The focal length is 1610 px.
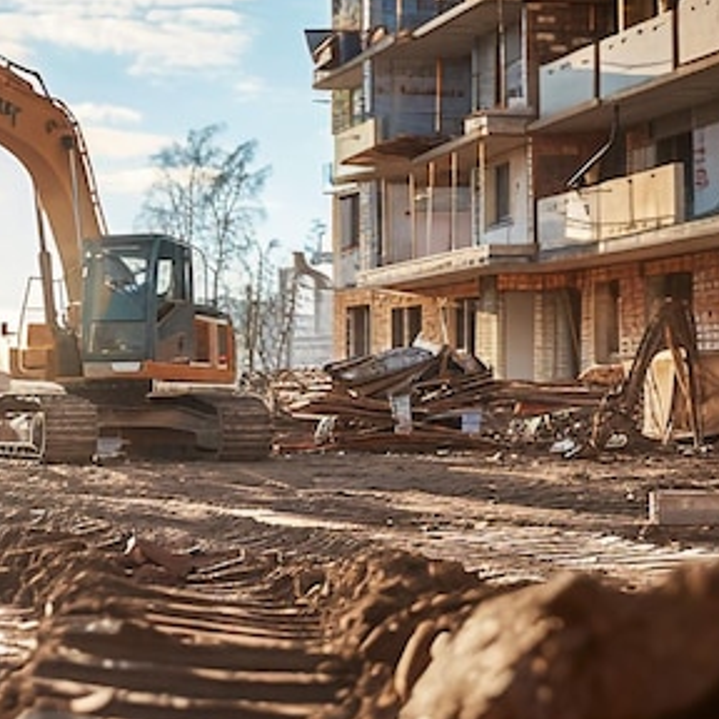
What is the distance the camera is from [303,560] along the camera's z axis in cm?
949

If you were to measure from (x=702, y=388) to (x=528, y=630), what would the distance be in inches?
638

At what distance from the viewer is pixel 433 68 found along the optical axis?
144 ft

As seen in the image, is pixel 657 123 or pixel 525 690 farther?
pixel 657 123

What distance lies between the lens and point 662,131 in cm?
3337

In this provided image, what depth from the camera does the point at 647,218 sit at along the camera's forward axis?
3088cm

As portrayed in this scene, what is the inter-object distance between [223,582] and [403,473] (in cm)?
1152

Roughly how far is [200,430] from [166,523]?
29.4 ft

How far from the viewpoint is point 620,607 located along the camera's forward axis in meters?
3.96

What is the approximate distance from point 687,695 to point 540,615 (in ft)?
1.44

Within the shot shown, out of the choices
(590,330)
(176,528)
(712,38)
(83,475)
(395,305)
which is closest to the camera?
(176,528)

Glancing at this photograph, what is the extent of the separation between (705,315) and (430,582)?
25.2 m

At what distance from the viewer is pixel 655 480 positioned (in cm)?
1694

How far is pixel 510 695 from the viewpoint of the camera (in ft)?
12.6

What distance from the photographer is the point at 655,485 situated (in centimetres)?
1638

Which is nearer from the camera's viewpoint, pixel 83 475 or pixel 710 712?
pixel 710 712

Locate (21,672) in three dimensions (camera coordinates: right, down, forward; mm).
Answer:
(-1231, 1140, 5772)

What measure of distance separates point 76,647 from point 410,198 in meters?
37.5

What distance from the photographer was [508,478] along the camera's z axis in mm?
18269

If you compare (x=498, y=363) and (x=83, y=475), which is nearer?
(x=83, y=475)

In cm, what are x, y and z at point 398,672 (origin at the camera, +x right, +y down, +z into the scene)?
(13, 102, 522)

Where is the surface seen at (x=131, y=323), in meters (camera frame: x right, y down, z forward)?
(-2.96, -0.47, 20.87)

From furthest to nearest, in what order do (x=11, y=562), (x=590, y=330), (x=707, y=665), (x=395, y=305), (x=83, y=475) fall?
1. (x=395, y=305)
2. (x=590, y=330)
3. (x=83, y=475)
4. (x=11, y=562)
5. (x=707, y=665)
